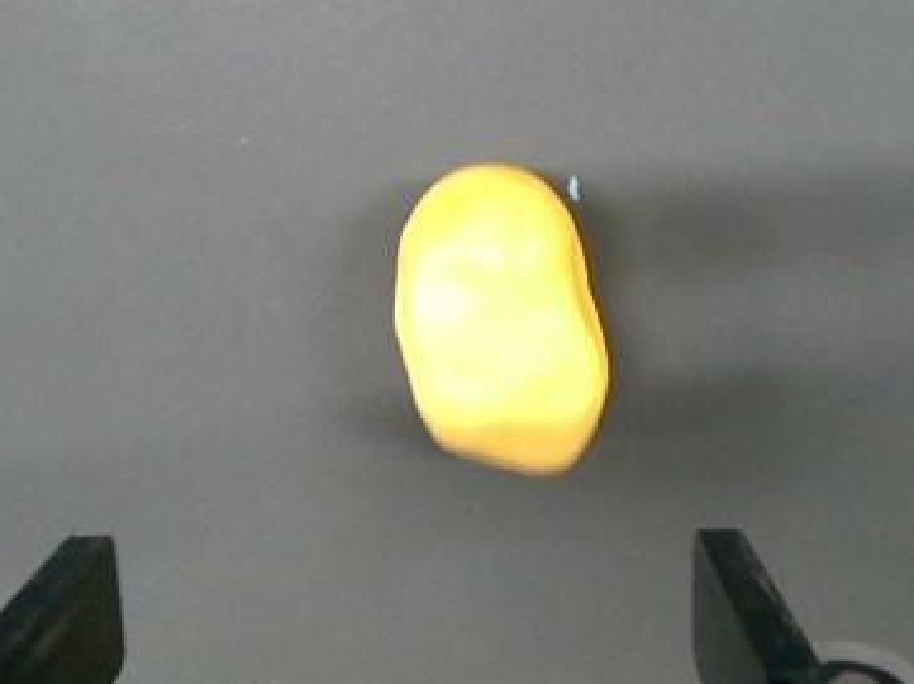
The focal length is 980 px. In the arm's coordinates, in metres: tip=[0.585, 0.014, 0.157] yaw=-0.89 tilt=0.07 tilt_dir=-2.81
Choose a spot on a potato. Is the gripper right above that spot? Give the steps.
Potato: pixel (502, 317)
Spot straight below the gripper: (444, 386)
Error right in the image ~ 0.017 m
Error up in the image ~ 0.019 m
Image right, in the arm's axes = (cos(yaw), sin(yaw)) = (cos(-0.89), sin(-0.89)) = (0.629, -0.777)
Image up, in the arm's axes = (-sin(yaw), cos(yaw)) = (0.777, 0.629)
Move = error right * image right + error up * image up = 0.017 * (0.629, -0.777) + 0.019 * (0.777, 0.629) = (0.025, -0.001) m
Goal = tip + move = (0.585, 0.014) + (0.025, -0.001) = (0.610, 0.013) m
Distance to move = sqrt(0.025**2 + (-0.001)**2) = 0.025 m
Lined up (within 0.02 m)? 0.025 >= 0.02, so no
